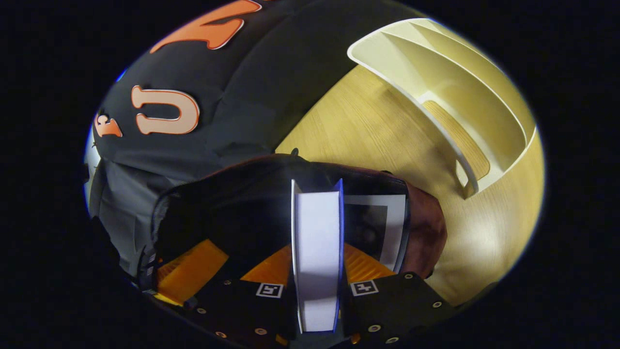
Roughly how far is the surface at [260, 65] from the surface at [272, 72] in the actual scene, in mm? Approximately 46mm.
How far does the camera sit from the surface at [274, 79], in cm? Approximately 34.7cm.
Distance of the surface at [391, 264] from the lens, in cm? Approximately 18.8cm.
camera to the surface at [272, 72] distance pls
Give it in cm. Approximately 32.5cm.
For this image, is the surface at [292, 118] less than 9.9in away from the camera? No.
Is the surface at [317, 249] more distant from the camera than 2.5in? Yes.
